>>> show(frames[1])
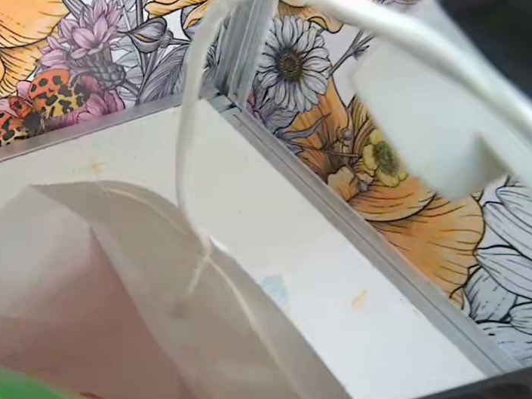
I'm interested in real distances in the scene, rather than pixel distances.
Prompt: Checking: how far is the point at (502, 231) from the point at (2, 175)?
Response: About 521 mm

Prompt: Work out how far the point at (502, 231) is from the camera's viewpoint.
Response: About 604 mm

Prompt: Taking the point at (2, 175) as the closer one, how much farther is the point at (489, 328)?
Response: About 134 mm

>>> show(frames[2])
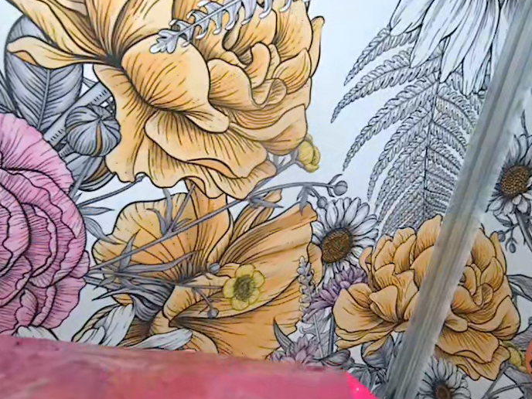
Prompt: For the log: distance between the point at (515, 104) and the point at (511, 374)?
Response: About 364 mm

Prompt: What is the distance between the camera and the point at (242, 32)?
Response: About 562 mm

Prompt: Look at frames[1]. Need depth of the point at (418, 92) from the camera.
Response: About 104 mm

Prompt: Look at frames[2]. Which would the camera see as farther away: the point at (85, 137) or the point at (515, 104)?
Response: The point at (515, 104)

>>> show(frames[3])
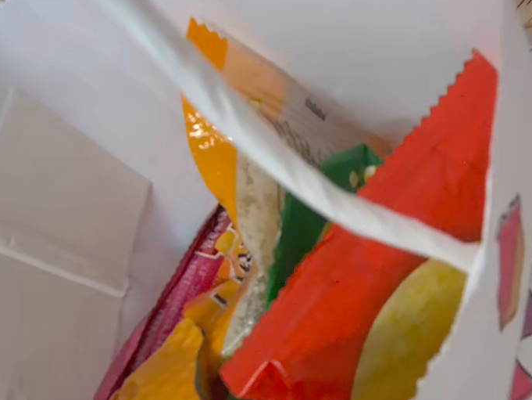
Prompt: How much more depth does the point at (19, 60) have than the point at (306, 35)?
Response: About 56 mm

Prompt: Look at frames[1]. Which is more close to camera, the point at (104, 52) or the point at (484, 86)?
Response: The point at (484, 86)

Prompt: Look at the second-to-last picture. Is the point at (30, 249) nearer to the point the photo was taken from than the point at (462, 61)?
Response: Yes

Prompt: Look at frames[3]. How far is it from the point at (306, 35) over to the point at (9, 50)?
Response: About 97 mm

